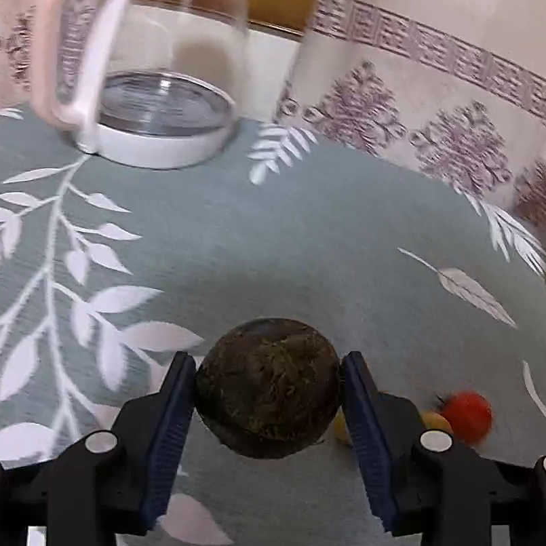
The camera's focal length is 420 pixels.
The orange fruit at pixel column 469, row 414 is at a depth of 18.5cm.
